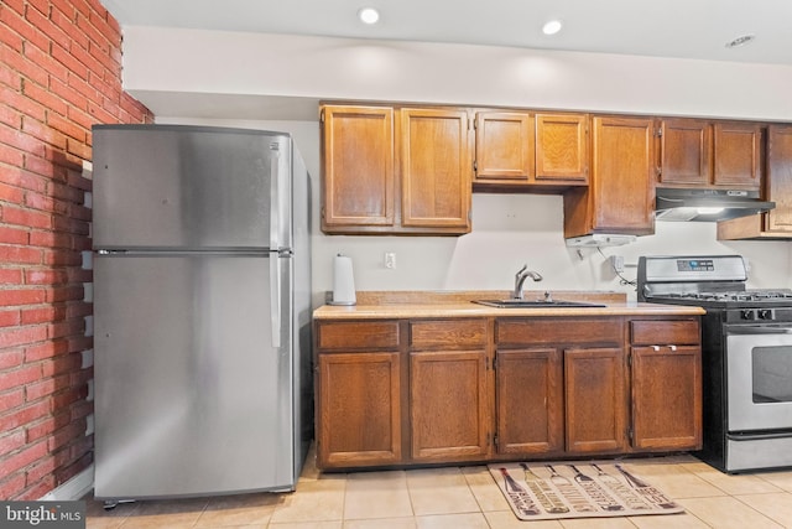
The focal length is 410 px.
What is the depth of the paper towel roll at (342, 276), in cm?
263.5
